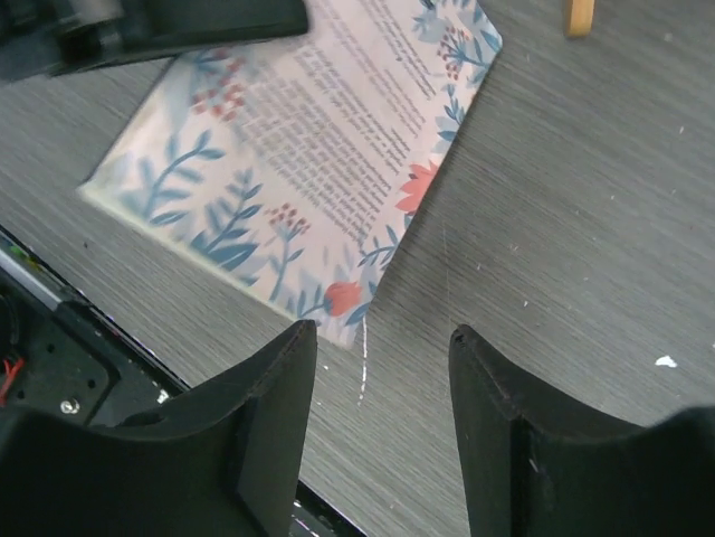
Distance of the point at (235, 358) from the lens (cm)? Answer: 32.2 centimeters.
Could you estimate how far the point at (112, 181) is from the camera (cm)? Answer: 15.0 centimeters.
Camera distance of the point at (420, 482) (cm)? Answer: 28.9 centimeters.
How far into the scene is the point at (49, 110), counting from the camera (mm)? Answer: 365 millimeters.
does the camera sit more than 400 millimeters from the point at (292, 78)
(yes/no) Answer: No.
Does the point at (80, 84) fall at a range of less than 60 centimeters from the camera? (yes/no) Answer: Yes.
